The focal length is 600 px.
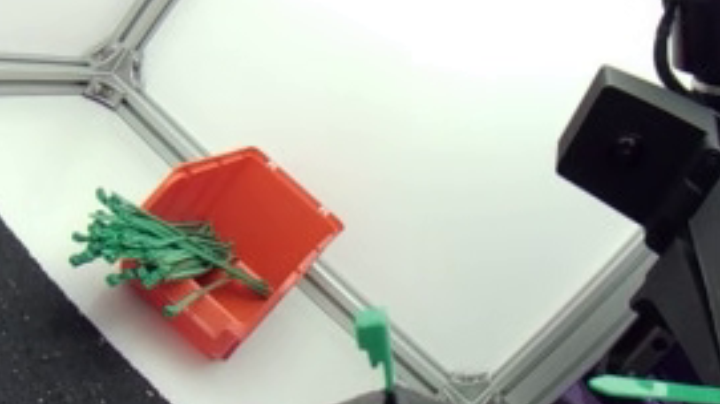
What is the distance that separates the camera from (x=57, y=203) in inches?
21.51

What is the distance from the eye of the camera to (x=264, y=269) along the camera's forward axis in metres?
0.687

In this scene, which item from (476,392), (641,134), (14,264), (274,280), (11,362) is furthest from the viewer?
(476,392)

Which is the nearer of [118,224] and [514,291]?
[118,224]

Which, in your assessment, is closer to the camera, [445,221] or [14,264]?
[14,264]

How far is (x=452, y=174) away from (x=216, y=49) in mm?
365

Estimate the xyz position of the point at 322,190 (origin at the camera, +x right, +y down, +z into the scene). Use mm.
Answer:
(-49, -16, 796)

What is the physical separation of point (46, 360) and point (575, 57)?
653 millimetres

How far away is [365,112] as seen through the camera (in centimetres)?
76.9

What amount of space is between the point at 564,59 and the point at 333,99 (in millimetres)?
299

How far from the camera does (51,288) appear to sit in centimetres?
43.7

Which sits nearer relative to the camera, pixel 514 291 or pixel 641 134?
pixel 641 134

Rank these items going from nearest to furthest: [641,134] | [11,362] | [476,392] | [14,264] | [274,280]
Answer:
[641,134] < [11,362] < [14,264] < [274,280] < [476,392]

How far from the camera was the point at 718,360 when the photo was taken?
5.15 inches

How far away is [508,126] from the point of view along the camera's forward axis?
731 millimetres

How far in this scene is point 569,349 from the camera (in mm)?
718

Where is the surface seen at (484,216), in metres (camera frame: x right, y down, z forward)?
(0.158, 0.018, 0.753)

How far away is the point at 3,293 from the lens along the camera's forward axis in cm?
39.3

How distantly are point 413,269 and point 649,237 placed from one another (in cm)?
58.4

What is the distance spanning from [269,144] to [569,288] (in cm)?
44.0

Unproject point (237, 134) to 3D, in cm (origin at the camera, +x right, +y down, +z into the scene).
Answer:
(-16.8, -9.4, 81.2)

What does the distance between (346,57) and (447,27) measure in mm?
135

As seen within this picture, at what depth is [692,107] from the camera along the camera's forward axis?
21.0cm
